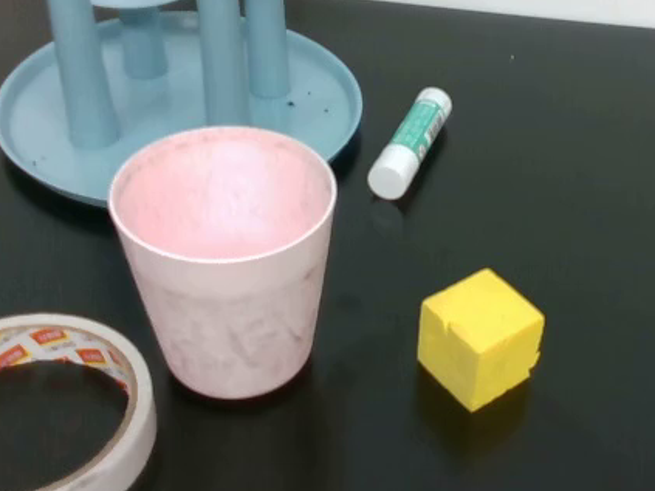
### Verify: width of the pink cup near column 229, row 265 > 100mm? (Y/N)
N.

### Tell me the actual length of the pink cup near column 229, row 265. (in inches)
Measured along its longest side, the pink cup near column 229, row 265 is about 4.0in.

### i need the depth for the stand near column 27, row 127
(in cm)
The distance between the lens and the stand near column 27, row 127 is 45.2cm.

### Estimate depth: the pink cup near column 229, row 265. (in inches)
The range from the camera to the pink cup near column 229, row 265 is 11.9in.

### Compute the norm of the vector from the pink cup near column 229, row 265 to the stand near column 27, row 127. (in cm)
The straight-line distance between the pink cup near column 229, row 265 and the stand near column 27, row 127 is 20.8cm.

